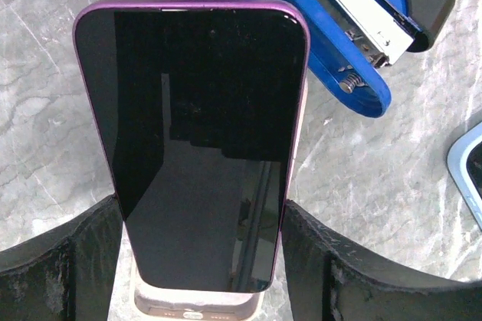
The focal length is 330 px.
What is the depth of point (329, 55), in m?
0.15
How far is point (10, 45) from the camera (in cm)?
15.5
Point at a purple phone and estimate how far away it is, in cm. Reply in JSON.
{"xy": [193, 63], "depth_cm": 9.6}
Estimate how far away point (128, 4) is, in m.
0.09
